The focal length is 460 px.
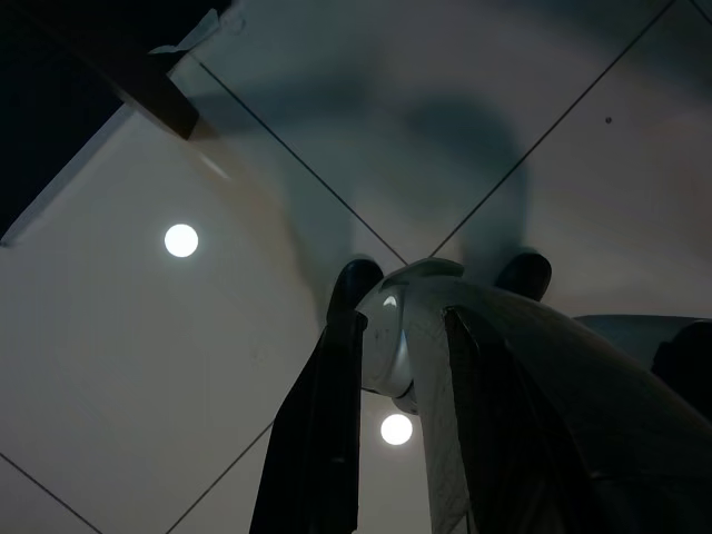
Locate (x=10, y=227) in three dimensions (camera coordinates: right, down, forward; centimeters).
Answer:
(-46.2, -5.0, 58.3)

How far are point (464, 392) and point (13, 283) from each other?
2.281 feet

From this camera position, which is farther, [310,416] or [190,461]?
[190,461]

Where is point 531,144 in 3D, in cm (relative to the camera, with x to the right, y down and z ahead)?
(23.5, -17.0, 62.7)

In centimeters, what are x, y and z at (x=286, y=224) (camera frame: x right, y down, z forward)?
(-10.4, -5.7, 61.9)

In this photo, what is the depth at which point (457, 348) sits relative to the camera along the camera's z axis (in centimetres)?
9.9

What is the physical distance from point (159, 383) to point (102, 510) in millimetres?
199

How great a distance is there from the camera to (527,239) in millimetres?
641

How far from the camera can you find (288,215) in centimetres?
61.8

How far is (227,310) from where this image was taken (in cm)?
62.0

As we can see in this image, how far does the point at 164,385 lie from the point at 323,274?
10.57 inches

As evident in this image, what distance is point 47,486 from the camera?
2.014 feet

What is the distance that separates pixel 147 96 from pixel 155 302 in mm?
275

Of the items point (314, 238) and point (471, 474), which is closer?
point (471, 474)

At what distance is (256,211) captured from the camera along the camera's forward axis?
2.020ft

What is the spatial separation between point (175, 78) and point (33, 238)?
283 millimetres

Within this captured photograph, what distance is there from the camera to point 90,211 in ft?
1.949

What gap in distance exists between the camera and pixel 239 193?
2.007ft

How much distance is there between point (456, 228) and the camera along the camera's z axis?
63.3 centimetres

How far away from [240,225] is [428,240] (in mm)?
262
